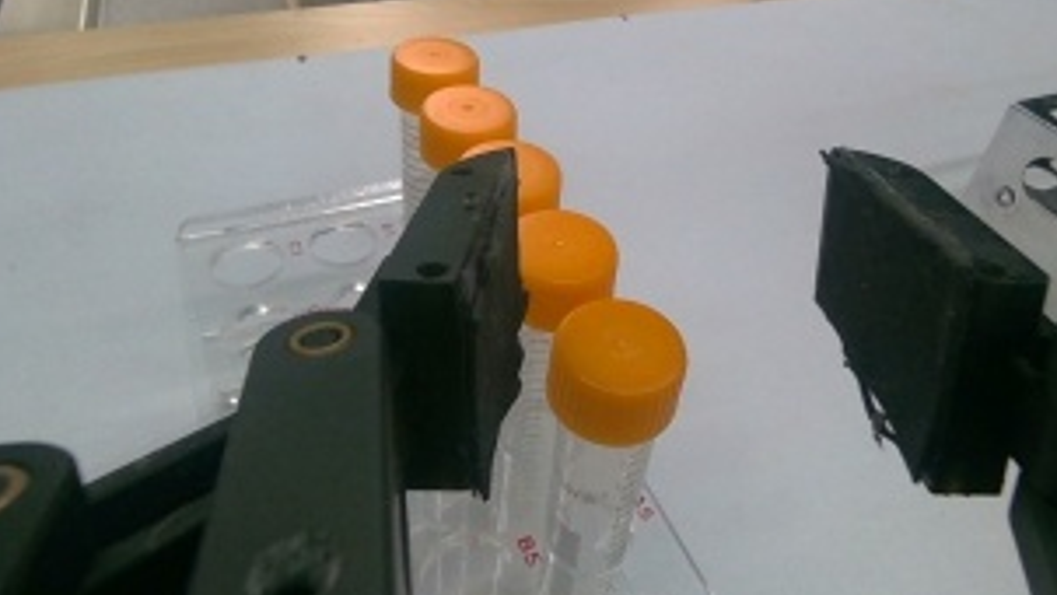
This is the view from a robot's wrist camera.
Prompt: I'm curious how wide the orange cap at pixel <617, 362> is.
Response: In reality, the orange cap at pixel <617, 362> is 2cm wide.

Prompt: Compute the norm of the vector from the orange-capped tube at pixel <467, 113> to the orange cap at pixel <617, 362>.
Response: The direct distance between the orange-capped tube at pixel <467, 113> and the orange cap at pixel <617, 362> works out to 7cm.

Prompt: Give me the range from the camera to the orange cap at pixel <617, 362>.
Response: From where the picture was taken, the orange cap at pixel <617, 362> is about 11cm away.

Prompt: what depth is the orange-capped tube at pixel <467, 113> at
Response: The orange-capped tube at pixel <467, 113> lies at roughly 16cm from the camera.

